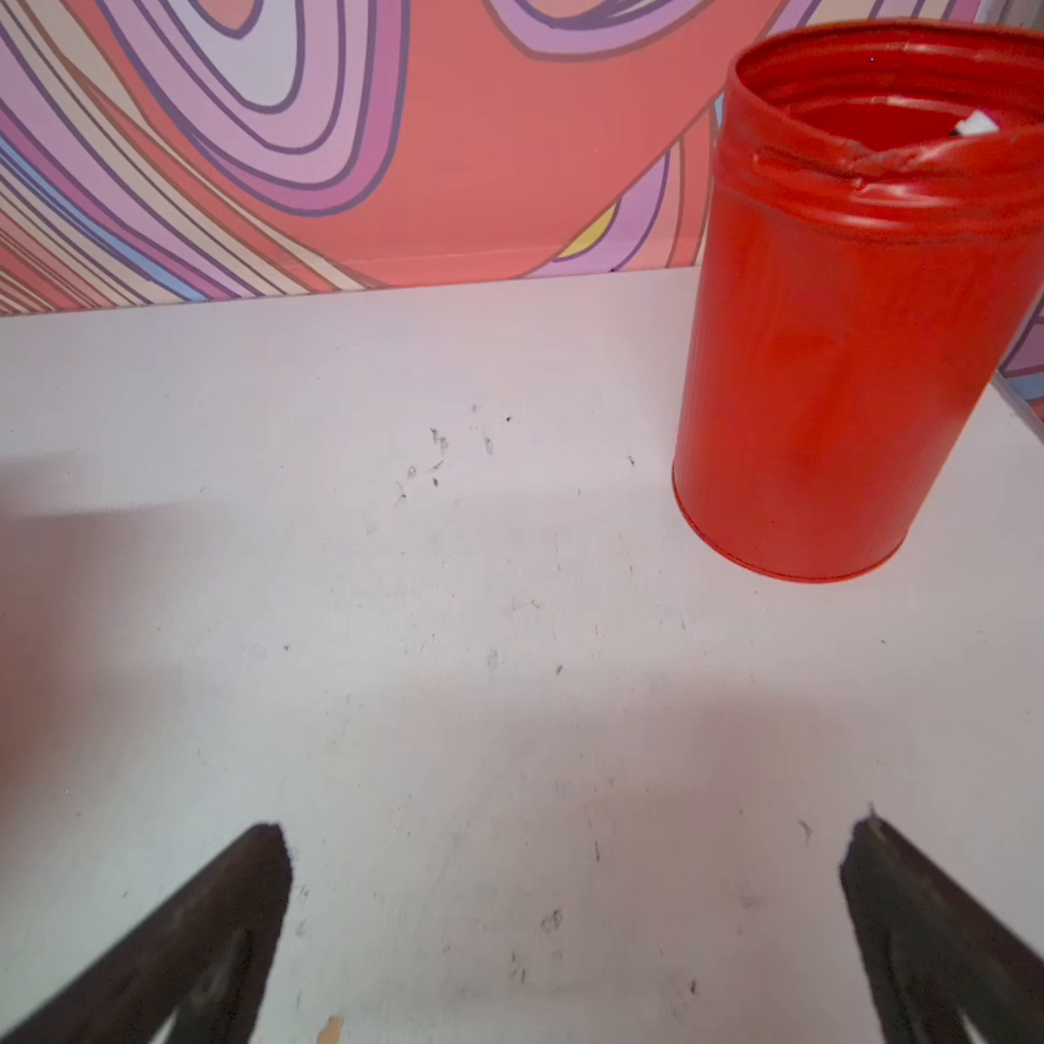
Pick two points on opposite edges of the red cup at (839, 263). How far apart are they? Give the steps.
Actual size: about 9.7 cm
Endpoints: (712, 199), (1007, 349)
Apparent size = sqrt((1007 - 712)^2 + (349 - 199)^2) = 331 px
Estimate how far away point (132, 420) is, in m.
0.324
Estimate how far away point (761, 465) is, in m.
0.209
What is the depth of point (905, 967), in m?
0.081
